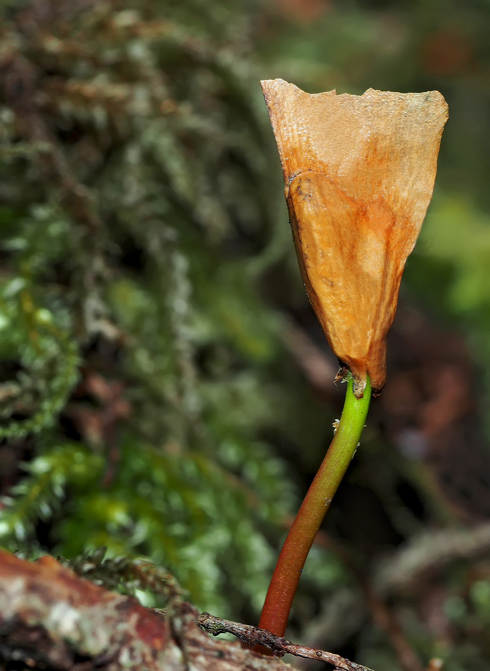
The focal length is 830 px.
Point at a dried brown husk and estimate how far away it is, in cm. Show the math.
Pixel: (355, 205)
Endpoints: (352, 95), (360, 396)
Size in pixels = sqrt((360 - 352)**2 + (396 - 95)**2) = 301 px
Actual size ~ 1.4 cm
Depth = focal length * actual size / size in pixels = 830 * 1.4 / 301 = 3.9 cm
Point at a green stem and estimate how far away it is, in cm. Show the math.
Pixel: (313, 514)
Endpoints: (267, 629), (367, 381)
Size in pixels = sqrt((367 - 267)**2 + (629 - 381)**2) = 267 px
Actual size ~ 1.3 cm
Depth = focal length * actual size / size in pixels = 830 * 1.3 / 267 = 4.0 cm
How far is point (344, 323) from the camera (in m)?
0.039
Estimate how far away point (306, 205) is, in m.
0.038
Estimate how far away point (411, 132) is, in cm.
3.8
